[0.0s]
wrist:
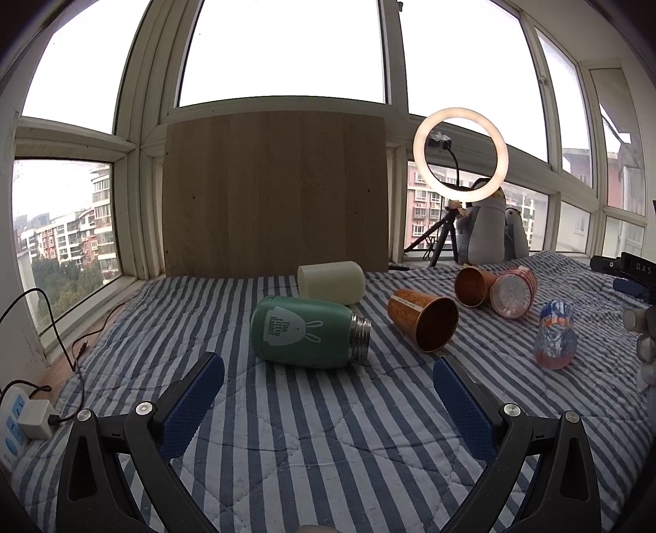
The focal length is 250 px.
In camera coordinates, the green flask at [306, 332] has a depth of 9.6 inches.
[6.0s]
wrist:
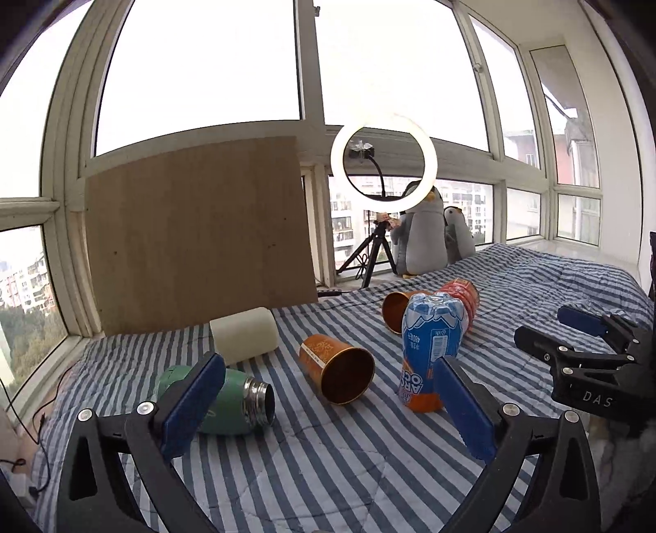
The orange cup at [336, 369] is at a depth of 11.7 inches.
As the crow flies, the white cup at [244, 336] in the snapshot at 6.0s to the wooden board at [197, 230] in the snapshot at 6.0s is 11.1 inches.
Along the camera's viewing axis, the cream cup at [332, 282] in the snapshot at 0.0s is 14.9 inches out.
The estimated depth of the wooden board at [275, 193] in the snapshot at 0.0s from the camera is 20.9 inches.
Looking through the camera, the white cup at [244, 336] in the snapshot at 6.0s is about 13.5 inches away.
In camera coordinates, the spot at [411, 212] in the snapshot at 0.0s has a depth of 28.2 inches.
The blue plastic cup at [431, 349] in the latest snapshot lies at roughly 8.5 inches from the camera.
